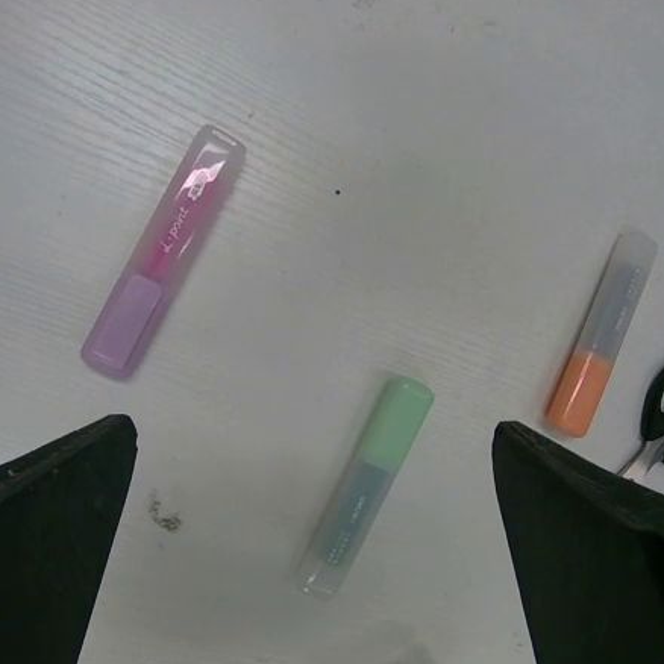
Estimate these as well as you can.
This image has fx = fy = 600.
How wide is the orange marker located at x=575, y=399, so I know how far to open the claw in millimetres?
22 millimeters

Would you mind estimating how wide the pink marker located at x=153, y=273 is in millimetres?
23 millimeters

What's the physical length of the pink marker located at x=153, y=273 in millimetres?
116 millimeters

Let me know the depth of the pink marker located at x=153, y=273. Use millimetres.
254 millimeters

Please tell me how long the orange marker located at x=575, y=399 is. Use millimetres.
117 millimeters

